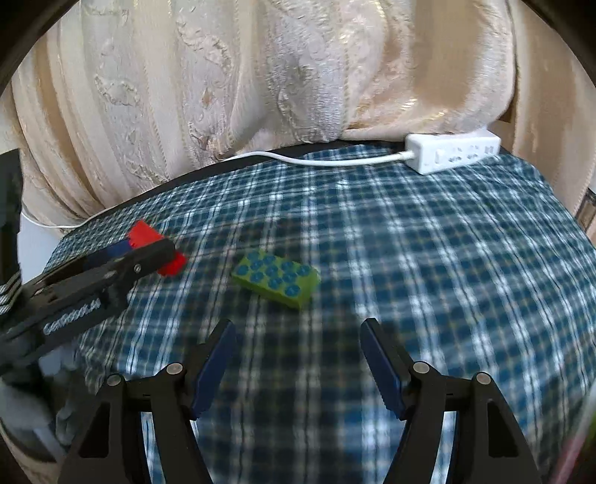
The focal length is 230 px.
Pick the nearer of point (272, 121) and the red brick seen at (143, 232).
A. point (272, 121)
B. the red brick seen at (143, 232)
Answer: B.
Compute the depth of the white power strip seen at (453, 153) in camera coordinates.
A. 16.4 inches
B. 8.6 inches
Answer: B.
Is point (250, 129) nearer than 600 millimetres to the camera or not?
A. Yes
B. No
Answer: A.
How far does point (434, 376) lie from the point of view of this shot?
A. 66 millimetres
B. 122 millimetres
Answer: A.
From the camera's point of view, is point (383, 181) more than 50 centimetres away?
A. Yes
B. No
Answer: B.
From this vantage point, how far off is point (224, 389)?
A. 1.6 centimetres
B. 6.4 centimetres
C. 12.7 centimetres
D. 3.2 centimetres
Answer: C.
